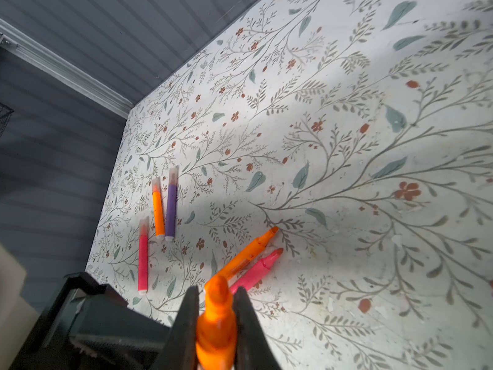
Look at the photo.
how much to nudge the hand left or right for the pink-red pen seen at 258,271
46 mm right.

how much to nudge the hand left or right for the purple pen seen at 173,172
82 mm left.

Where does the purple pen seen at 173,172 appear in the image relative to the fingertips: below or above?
The purple pen seen at 173,172 appears above the fingertips in the image.

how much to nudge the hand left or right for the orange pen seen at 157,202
115 mm left.

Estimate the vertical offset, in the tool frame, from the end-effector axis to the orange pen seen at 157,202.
Go 133 mm down.

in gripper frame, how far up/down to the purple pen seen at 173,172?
It's 84 mm down in the gripper's frame.

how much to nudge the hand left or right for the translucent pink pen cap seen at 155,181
129 mm left.

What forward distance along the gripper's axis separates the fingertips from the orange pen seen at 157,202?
288 mm in the pointing direction.

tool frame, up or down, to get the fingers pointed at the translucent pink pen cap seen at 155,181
It's down.

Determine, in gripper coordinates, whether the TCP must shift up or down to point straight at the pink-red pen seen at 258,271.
You'd move down.

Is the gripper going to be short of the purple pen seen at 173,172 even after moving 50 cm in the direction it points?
no

